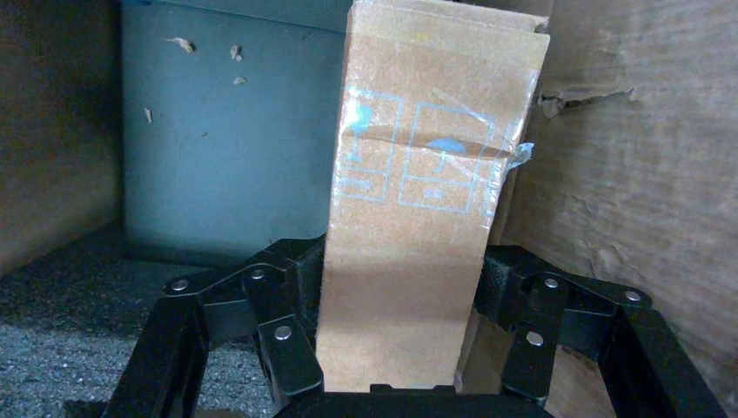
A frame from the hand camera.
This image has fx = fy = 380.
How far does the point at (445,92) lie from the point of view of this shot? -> 0.112m
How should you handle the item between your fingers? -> I should grip it gently by its sides so that the cardboard doesn't get crushed.
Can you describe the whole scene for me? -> My black gripper is at the bottom of the view, with its fingers on either side of a long brown cardboard box. Behind it is a flat blue-grey surface with a few small pale scraps on it, and there is worn brown cardboard at the right. At the lower left is a speckled grey surface.
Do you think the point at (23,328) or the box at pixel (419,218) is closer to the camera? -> the box at pixel (419,218)
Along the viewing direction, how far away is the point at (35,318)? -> 0.192m
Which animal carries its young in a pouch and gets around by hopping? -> A kangaroo does.
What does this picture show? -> A black two-fingered gripper is around a narrow brown cardboard box with pale blue printing on it.
